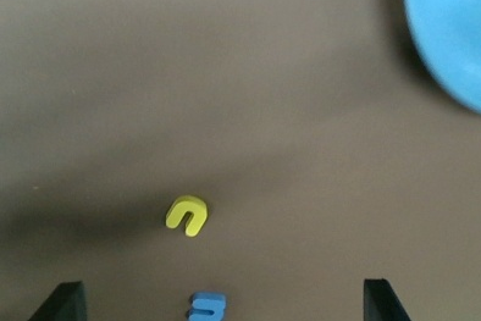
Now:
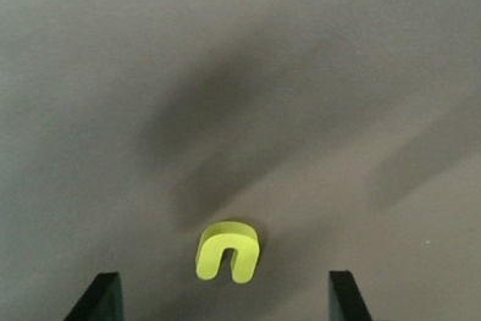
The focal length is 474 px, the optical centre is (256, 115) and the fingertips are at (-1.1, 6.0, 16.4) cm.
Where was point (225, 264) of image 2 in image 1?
[183, 221]
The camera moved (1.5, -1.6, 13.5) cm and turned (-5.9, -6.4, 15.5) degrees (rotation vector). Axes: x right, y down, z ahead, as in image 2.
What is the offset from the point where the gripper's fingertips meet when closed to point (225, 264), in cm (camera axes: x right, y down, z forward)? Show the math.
Match in image 1: (183, 221)
Lens distortion: small
Without the rotation = (183, 221) rotated by (5.9, 6.4, -15.5) degrees = (260, 179)
Shift in y = 179 − 264 = -85 px
Pixels from centre = 179 − 115 = 64 px
Depth = (focal length × move down − pixels from centre × move ahead) / shift = (474 × (-1.6) − 64 × 13.5) / (-85) = (-758.4 − 864) / (-85) = -1622.4 / (-85) = 19.1 cm
Right of the camera = (x − centre x) × depth / focal length = (225 − 256) × 19.1 / 474 = -1.2 cm
Down from the camera = (y − centre y) × depth / focal length = (264 − 115) × 19.1 / 474 = 6.0 cm
Offset = (right, down, depth) − fingertips = (-1.2, 6.0, 19.1) − (-1.1, 6.0, 16.4) = (-0.1, 0.0, 2.7) cm
Would closing now pinch that exact spot? no
